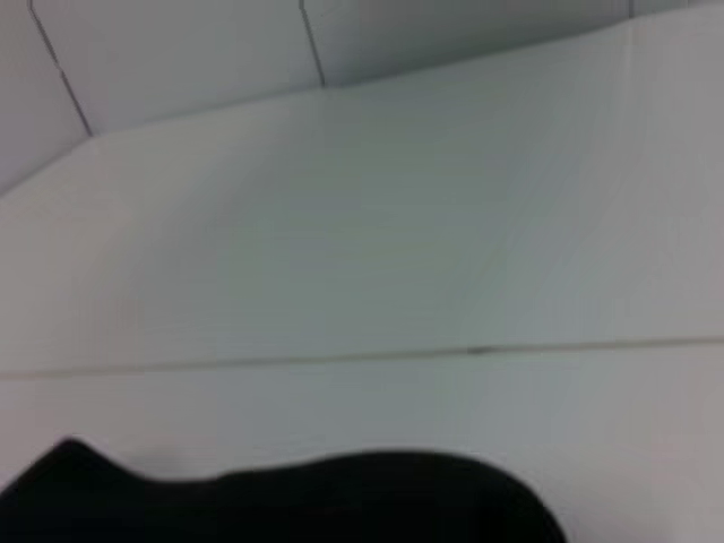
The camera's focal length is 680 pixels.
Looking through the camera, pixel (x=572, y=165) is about 503 mm away.
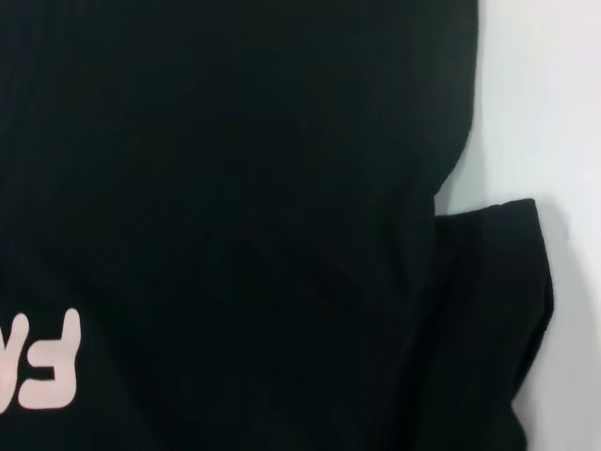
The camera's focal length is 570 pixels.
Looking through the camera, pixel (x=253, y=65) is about 304 mm away.
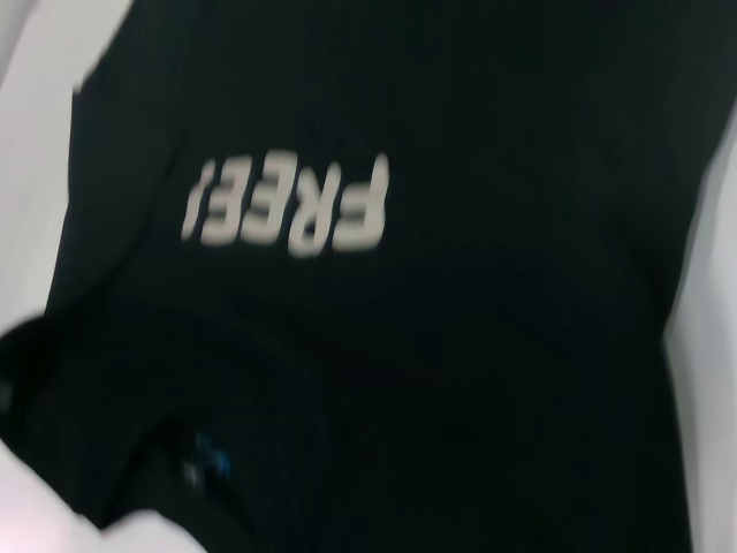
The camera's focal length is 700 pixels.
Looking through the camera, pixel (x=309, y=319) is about 373 mm away.
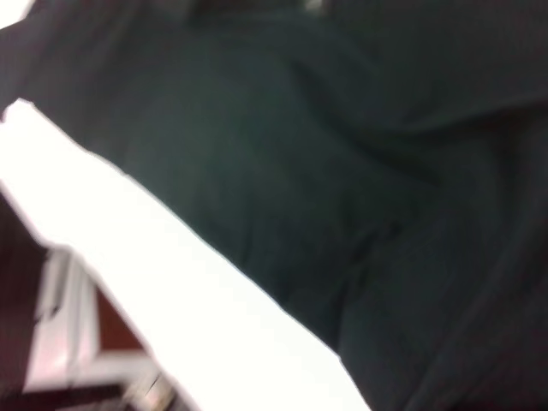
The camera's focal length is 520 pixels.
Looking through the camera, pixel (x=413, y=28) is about 286 mm away.
